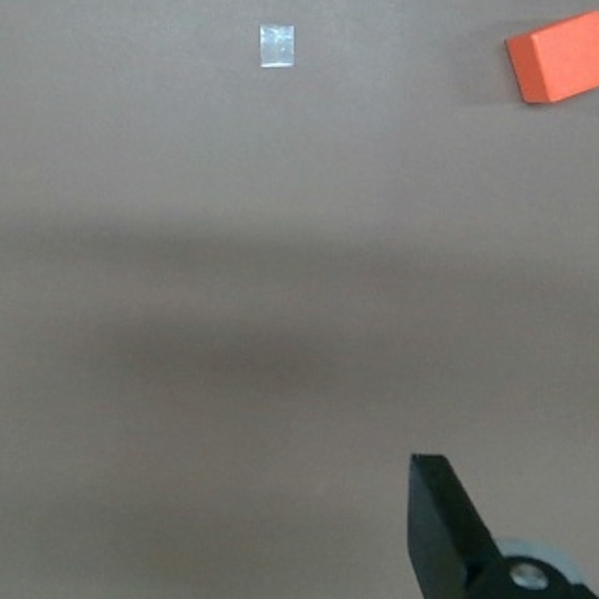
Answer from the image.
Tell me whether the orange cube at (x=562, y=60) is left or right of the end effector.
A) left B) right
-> B
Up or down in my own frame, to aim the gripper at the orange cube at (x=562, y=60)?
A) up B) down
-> A
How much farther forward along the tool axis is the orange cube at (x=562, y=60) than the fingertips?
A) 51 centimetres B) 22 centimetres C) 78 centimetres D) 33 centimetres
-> D
